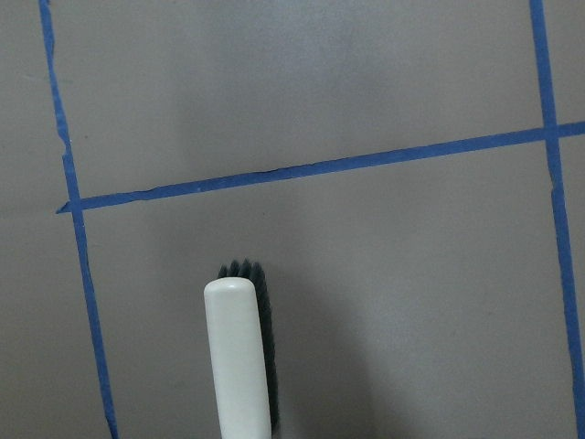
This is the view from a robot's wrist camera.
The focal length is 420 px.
Guess how far point (293, 181) is from the lens. Answer in metres.
0.355 metres
Where along the depth axis is point (11, 229), counting from the camera (metres)?
0.382 metres
dist point (293, 181) to point (284, 277) (metres)?
0.082 metres
Depth to point (284, 277), please. Answer in metres.
0.362 metres
What's the z-distance of point (15, 372) from the camera (metres)?
0.391 metres
Point (528, 396) — depth (metres)?
0.348 metres
please estimate depth for point (569, 214)
Answer in metres.
0.336 metres
How far is point (409, 187) from where the picture was taken (metres)?
0.347 metres
